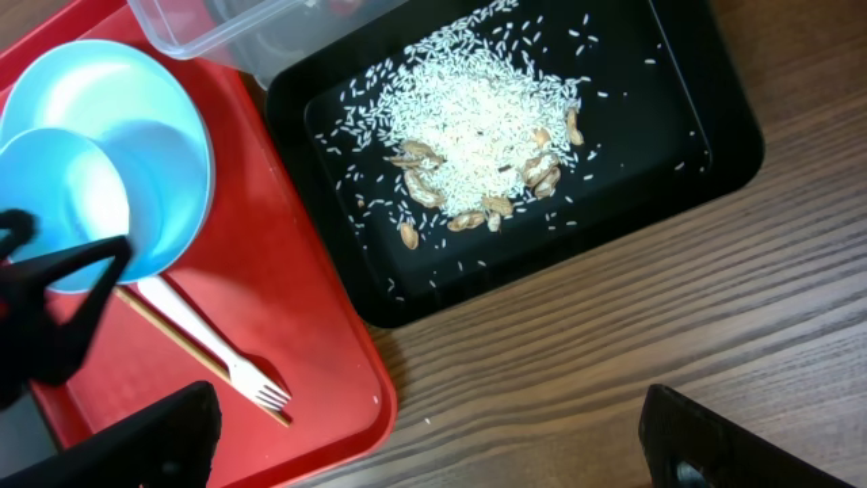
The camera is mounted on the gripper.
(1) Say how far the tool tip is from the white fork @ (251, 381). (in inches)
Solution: About 11.9 inches straight-line.
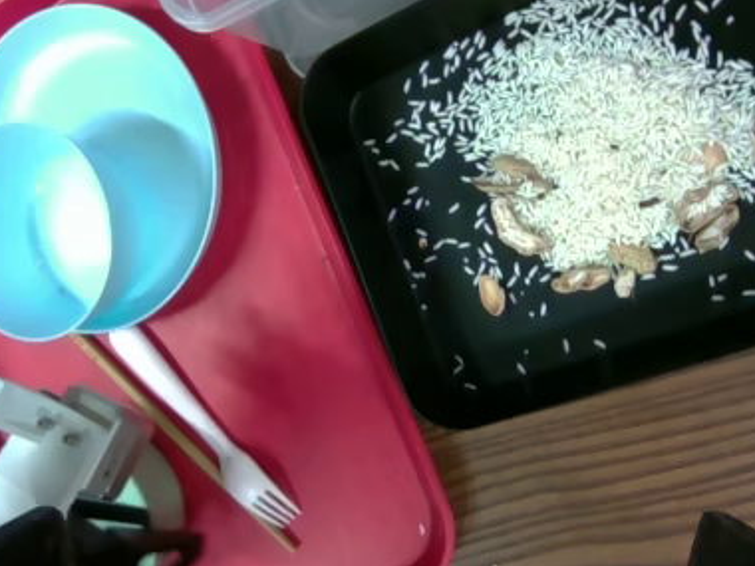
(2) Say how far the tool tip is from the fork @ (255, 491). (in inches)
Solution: About 11.5 inches straight-line.
